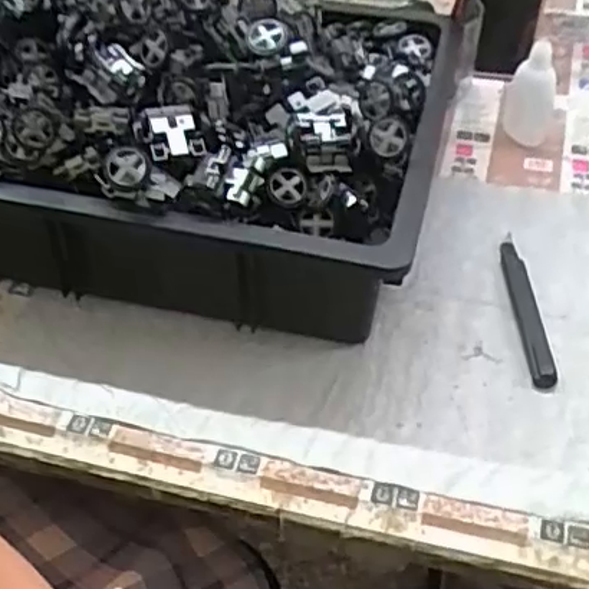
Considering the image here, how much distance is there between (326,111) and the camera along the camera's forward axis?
21.96 inches

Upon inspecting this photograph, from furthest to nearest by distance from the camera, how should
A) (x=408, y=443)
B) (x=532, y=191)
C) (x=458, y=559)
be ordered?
1. (x=532, y=191)
2. (x=408, y=443)
3. (x=458, y=559)

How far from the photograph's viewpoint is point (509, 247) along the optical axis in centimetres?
61.8

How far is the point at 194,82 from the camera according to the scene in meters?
0.54

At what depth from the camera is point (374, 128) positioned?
1.772ft

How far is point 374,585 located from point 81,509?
26.96 inches

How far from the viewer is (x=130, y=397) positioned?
1.668 ft

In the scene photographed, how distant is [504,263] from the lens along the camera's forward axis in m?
0.61

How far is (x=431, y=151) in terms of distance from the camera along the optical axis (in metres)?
0.56

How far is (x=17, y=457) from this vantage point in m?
0.49

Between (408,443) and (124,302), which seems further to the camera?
(124,302)

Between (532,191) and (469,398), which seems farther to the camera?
(532,191)

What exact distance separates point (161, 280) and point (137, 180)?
0.07m

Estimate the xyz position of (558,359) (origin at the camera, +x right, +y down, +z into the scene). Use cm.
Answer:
(17.2, 4.4, 53.6)

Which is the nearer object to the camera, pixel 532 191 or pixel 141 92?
pixel 141 92

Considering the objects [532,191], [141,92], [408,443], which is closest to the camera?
[408,443]

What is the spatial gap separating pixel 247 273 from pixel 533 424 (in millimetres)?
198

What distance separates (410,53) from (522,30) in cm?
31.7

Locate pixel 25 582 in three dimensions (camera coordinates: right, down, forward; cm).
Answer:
(-11.3, 12.0, 32.5)

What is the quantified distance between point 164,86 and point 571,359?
12.73 inches

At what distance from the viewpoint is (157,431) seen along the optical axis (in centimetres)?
49.3

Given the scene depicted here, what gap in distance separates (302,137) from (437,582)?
0.82 metres

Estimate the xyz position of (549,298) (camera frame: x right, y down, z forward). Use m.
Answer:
(0.178, 0.004, 0.581)
